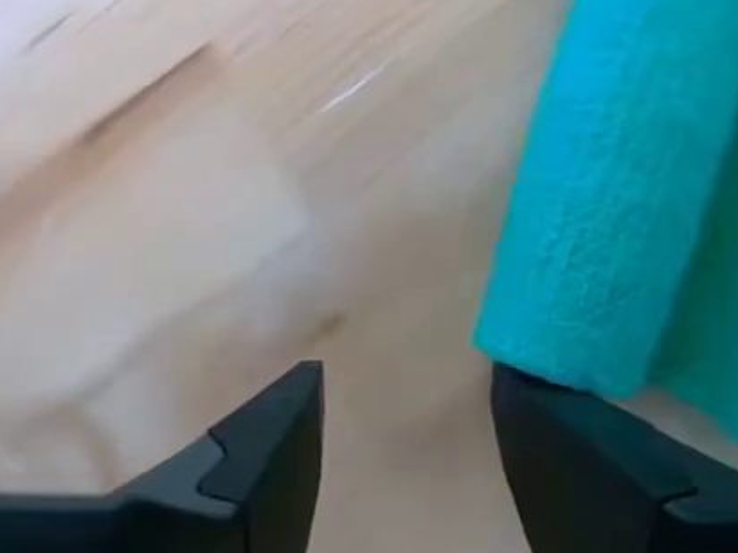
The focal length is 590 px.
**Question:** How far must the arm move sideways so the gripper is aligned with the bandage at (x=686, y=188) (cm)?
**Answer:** 4.3 centimeters to the right

